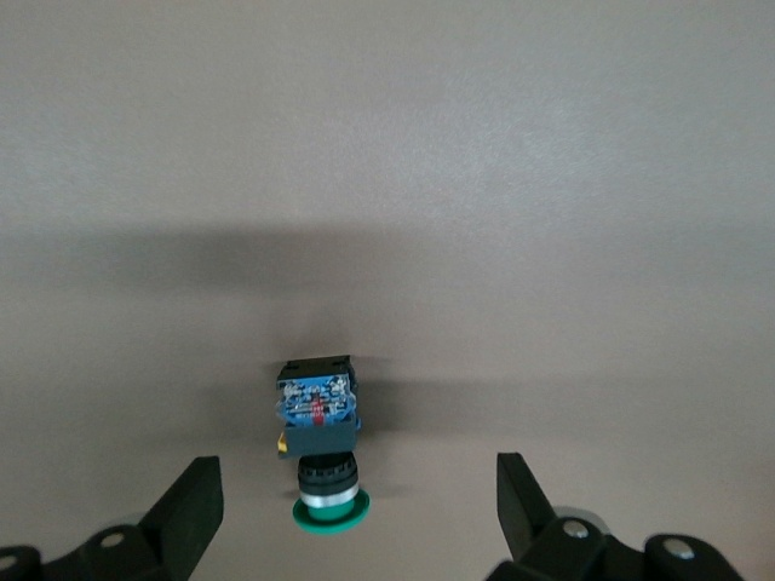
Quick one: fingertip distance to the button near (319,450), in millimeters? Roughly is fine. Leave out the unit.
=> 52
